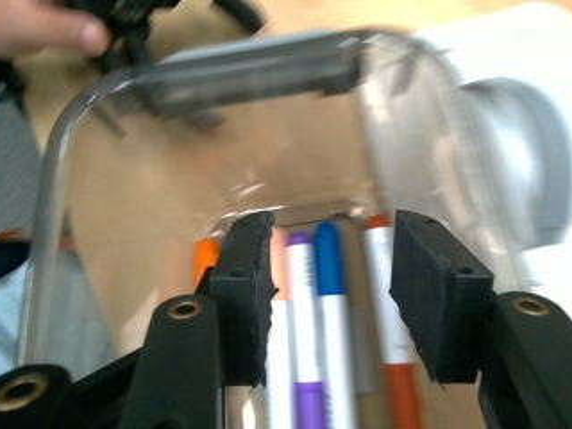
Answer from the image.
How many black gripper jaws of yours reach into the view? Two jaws
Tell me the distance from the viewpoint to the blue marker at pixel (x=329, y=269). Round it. The camera sees the blue marker at pixel (x=329, y=269) at a depth of 23 centimeters.
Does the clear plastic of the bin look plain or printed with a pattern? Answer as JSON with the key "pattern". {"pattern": "plain"}
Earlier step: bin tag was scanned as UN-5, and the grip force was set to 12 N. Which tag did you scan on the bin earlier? UN-5
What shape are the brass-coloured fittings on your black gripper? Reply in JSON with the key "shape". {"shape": "round"}
